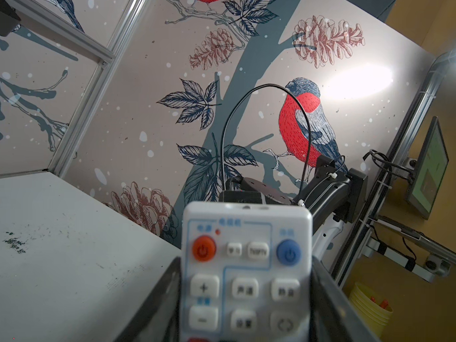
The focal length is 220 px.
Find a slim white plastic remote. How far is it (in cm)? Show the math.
Pixel: (245, 263)
Opposite edges: (181, 271), (309, 275)
Size in the image = √((309 − 181)² + (275 − 271)²) = 128 px
Physical size ≈ 4.5 cm
Depth = focal length × physical size / size in the image = 220 × 4.5 / 128 = 7.7 cm
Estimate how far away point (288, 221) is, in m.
0.081
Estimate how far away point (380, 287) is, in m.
0.739
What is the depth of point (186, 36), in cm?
78.3
